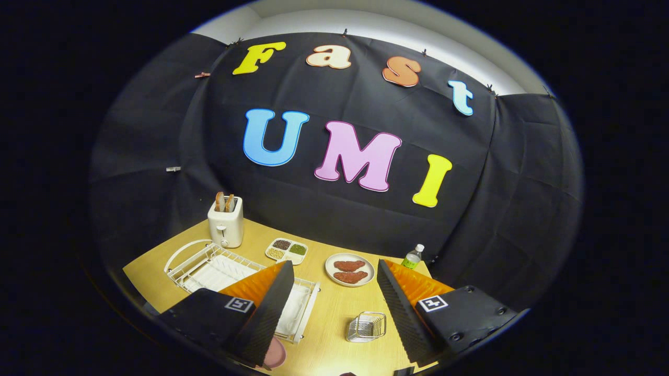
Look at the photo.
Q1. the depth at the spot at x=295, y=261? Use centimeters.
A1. 57.5

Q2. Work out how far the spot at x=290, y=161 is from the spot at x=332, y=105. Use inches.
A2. 13.8

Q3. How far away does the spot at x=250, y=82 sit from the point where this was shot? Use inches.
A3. 23.7

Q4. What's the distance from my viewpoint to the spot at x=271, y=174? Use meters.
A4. 0.758

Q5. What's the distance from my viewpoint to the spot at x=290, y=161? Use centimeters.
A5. 74.2

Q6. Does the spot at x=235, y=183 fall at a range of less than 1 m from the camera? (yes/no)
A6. Yes.

